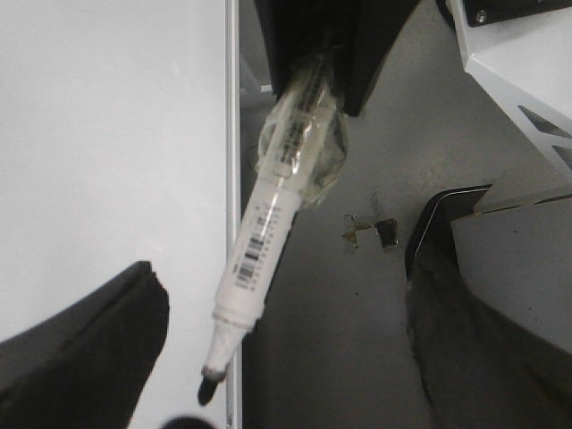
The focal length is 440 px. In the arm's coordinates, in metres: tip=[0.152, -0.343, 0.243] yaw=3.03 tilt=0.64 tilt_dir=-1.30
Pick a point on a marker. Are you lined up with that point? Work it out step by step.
Marker: pixel (264, 242)
Going straight down, the gripper lands at: (383, 305)
Gap right in the picture: about -0.009 m
Gap up in the picture: about 0.022 m
Picture right, in the arm's axes = (cos(yaw), sin(yaw)) = (cos(3.03), sin(3.03)) = (-0.994, 0.111)
Picture up, in the arm's axes = (-sin(yaw), cos(yaw)) = (-0.111, -0.994)
Move = gap right * picture right + gap up * picture up = -0.009 * (-0.994, 0.111) + 0.022 * (-0.111, -0.994) = (0.007, -0.023) m
Goal = tip + move = (0.152, -0.343) + (0.007, -0.023) = (0.159, -0.366) m
Length of the move = sqrt(0.007^2 + (-0.023)^2) = 0.024 m
Lined up (within 0.02 m)? 0.024 >= 0.02, so no
